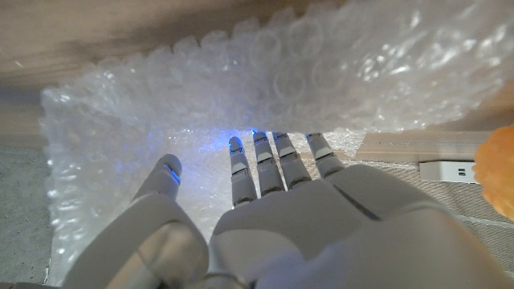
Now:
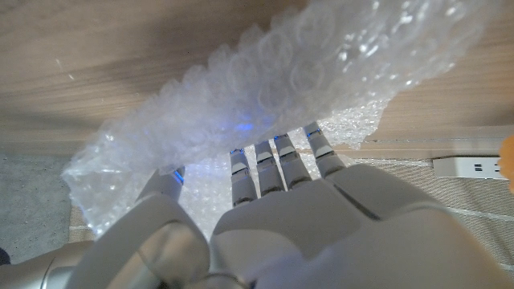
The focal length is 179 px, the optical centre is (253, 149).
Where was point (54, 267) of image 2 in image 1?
out of view
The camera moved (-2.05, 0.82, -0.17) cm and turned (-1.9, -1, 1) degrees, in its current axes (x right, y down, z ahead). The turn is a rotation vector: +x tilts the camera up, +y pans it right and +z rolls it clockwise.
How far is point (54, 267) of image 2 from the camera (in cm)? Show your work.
Match in image 1: out of view, so can't triangulate
Depth ~ 14.9 cm
